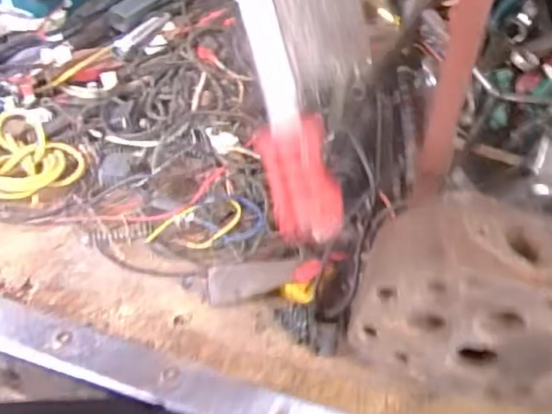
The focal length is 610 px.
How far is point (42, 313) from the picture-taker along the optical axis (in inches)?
22.32

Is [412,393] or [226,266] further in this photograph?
[226,266]

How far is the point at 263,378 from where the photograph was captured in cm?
52.4

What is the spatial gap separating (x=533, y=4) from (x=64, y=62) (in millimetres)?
581

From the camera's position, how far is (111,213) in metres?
0.642

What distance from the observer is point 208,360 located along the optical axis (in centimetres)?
53.3

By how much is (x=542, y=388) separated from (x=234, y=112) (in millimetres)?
419

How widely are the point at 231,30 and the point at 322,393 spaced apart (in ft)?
1.664

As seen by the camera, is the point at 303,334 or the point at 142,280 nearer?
the point at 303,334

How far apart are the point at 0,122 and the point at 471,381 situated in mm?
563

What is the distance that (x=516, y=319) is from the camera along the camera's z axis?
42.1 cm

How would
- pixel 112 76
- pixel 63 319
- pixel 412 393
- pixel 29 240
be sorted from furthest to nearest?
1. pixel 112 76
2. pixel 29 240
3. pixel 63 319
4. pixel 412 393

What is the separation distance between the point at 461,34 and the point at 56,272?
42.1 cm

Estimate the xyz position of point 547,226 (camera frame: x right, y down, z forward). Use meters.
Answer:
(0.203, 0.015, 0.435)

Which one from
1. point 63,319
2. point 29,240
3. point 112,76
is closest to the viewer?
point 63,319

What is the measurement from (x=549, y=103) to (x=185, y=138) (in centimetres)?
39.0

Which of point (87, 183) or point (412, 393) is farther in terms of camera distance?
point (87, 183)

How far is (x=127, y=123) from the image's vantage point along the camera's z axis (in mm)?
697

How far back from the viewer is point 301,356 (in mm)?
534

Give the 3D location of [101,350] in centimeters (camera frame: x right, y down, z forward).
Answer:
(-14.8, 12.2, 53.9)

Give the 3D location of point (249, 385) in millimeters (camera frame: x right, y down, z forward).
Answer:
(-21, 151, 521)

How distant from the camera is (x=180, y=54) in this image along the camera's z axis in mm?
782

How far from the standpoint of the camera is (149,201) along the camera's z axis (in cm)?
64.7
